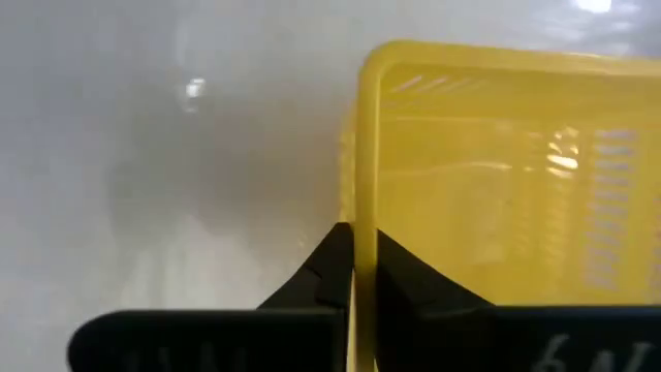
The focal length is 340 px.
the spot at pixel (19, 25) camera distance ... 117 millimetres
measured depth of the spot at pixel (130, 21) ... 126 millimetres
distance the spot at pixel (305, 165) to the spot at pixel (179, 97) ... 58 millimetres
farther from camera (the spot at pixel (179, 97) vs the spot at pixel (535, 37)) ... the spot at pixel (535, 37)
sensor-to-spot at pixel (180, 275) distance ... 140 millimetres
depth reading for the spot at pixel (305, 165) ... 151 millimetres
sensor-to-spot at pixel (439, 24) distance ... 160 millimetres
